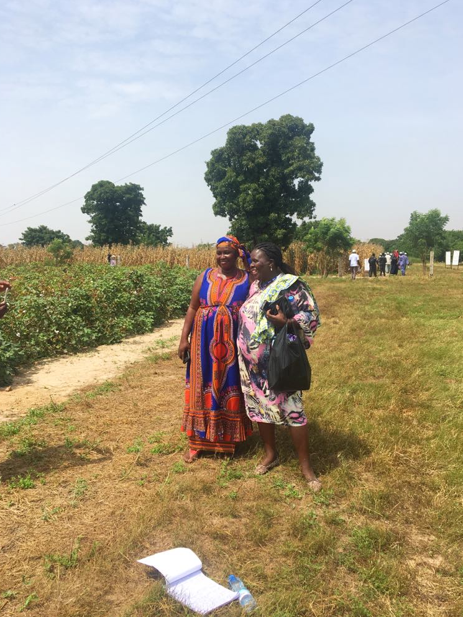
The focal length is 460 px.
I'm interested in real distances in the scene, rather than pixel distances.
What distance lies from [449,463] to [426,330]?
5769 mm

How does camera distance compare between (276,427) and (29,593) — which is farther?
(276,427)

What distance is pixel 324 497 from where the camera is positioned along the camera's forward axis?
3056mm

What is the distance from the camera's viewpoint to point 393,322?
9682 mm

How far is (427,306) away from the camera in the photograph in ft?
38.7

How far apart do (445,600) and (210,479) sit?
163 cm

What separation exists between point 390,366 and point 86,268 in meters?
11.0

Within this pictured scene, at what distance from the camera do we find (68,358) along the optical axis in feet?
23.4

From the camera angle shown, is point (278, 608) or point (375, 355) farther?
point (375, 355)

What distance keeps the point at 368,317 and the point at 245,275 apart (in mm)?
7369

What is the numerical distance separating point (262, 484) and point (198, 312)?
1374mm

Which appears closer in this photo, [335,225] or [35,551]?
[35,551]

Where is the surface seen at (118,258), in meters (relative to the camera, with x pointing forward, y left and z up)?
(24.43, 5.96, 2.66)

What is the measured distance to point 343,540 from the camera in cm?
262

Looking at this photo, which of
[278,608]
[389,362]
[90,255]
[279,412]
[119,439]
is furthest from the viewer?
[90,255]

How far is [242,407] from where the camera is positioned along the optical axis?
3700 mm

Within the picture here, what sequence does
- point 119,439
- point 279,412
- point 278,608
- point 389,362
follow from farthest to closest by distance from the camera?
1. point 389,362
2. point 119,439
3. point 279,412
4. point 278,608

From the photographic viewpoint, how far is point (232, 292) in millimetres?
3628

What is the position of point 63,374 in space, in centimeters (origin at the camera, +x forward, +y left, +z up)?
(632, 228, -90)

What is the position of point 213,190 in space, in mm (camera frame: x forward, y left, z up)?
(29287, 1139, 7460)

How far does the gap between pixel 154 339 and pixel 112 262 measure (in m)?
14.1

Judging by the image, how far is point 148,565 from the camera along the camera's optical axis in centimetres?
234

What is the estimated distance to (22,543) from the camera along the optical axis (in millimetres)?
2622
